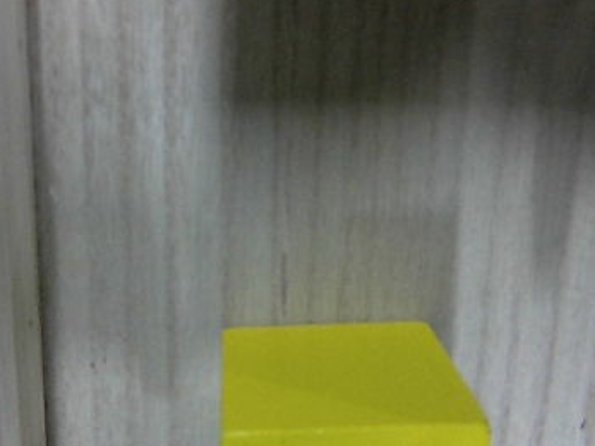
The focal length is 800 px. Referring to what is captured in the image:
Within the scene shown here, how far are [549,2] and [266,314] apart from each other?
9.8 cm

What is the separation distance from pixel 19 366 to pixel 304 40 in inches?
3.68

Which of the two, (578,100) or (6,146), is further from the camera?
(578,100)

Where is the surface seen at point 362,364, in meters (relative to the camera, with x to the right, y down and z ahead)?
(0.014, 0.031, 0.175)

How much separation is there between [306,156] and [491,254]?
52 millimetres

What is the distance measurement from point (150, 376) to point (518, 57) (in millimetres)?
116

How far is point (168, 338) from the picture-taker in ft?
0.63

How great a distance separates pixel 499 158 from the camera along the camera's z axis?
190 mm

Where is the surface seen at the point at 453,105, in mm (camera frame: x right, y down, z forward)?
(36, -27, 185)

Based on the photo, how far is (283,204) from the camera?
0.612 ft

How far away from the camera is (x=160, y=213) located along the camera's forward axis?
0.602 feet

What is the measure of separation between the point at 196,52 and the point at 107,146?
2.9cm

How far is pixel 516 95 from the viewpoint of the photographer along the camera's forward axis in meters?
0.19

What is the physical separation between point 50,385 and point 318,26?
10.5cm

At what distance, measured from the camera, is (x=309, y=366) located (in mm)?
174

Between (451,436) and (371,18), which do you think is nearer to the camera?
(451,436)

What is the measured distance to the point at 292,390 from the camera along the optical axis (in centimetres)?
16.4

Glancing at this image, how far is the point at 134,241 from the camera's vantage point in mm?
185

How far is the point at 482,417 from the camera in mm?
153

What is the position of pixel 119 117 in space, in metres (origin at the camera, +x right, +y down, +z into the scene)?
(-0.040, -0.024, 0.177)
